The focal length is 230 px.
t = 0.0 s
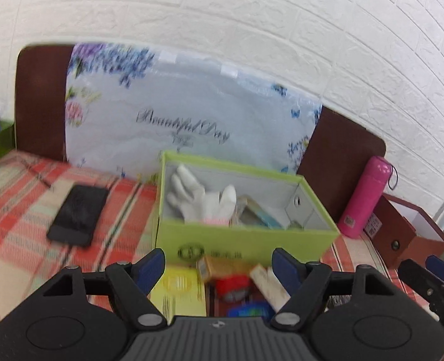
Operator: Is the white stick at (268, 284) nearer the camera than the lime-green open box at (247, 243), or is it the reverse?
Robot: white stick
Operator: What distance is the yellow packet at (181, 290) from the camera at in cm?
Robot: 25.3
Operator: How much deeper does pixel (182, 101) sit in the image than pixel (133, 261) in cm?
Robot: 9.9
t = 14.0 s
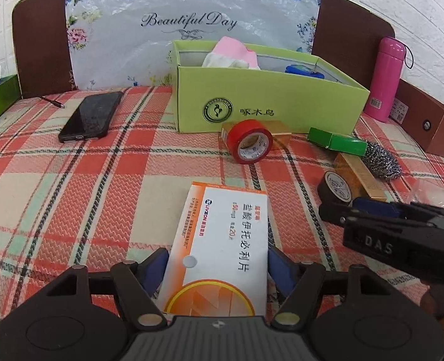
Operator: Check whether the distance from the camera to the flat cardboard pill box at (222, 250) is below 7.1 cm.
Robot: no
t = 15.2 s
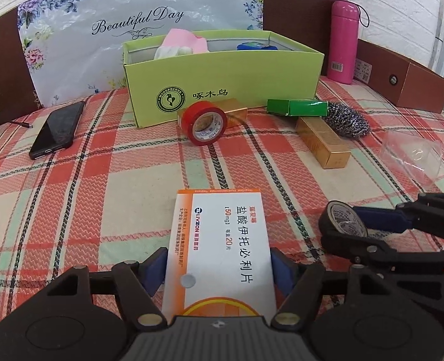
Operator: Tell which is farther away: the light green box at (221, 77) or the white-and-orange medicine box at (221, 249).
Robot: light green box
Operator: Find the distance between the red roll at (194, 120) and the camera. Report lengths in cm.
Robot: 22.9
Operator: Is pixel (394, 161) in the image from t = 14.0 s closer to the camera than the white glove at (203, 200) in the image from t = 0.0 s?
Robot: yes
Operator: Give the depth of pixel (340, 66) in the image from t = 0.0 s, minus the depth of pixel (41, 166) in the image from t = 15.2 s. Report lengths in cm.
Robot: 14.7
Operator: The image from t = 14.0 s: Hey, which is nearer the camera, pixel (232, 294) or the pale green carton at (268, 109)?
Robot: pixel (232, 294)
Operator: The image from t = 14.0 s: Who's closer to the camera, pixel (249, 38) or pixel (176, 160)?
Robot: pixel (176, 160)
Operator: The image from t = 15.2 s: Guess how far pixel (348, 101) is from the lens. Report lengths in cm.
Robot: 36.8
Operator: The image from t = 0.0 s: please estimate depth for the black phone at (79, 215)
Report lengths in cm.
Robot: 31.0
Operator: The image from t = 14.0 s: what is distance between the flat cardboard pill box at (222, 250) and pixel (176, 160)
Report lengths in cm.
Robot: 13.4
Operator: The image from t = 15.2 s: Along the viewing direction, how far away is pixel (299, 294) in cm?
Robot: 7.2
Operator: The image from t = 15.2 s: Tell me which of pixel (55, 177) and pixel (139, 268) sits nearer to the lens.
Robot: pixel (139, 268)
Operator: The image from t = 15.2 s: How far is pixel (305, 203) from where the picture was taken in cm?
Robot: 19.8
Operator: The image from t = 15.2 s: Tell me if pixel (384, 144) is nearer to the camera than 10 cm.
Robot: no
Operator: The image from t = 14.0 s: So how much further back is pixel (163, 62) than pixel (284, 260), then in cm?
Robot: 27.8
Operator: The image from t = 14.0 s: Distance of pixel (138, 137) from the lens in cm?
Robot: 27.0
